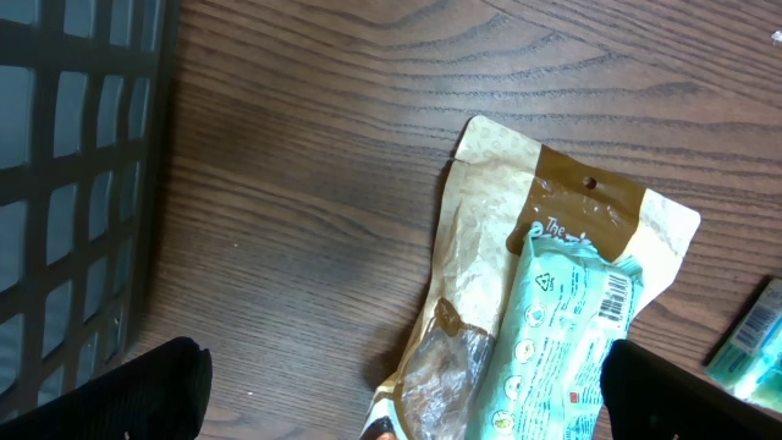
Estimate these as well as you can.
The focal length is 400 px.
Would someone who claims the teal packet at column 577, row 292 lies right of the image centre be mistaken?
No
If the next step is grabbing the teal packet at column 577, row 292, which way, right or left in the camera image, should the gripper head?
Right
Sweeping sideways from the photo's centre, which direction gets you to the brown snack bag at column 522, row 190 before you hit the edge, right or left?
Right
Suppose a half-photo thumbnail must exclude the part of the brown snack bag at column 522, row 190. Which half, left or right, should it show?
Left
